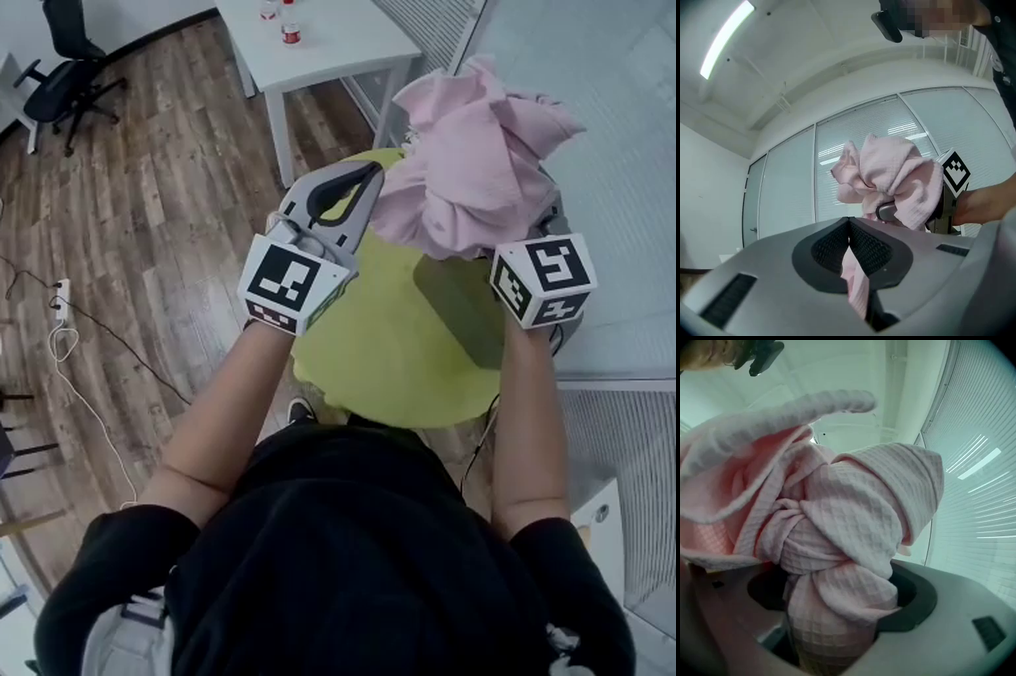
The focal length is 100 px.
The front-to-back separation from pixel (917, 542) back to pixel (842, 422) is 1.07 metres.
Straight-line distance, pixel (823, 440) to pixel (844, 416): 0.91 metres.
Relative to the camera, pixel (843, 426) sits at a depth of 1.90 metres.
